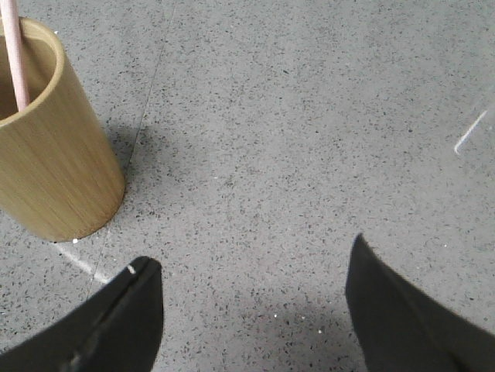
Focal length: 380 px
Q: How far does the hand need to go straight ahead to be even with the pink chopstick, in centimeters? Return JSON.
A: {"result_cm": 11.5}
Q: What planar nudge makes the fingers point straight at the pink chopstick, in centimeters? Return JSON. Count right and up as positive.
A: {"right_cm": -12.6, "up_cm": 7.2}
